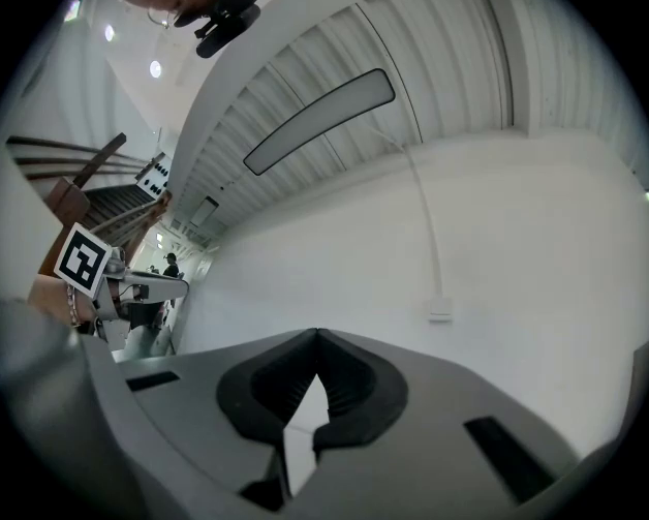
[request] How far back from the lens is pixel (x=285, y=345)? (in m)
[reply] Around 0.085 meters.
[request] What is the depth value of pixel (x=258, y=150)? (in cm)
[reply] Estimated at 97.4 centimeters.
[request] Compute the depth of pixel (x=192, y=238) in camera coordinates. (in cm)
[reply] About 324.0 centimeters from the camera.
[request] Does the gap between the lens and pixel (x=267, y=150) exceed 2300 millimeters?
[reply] No.
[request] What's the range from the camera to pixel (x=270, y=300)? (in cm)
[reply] That's 103.9 centimeters.
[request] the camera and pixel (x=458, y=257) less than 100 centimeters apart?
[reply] Yes.
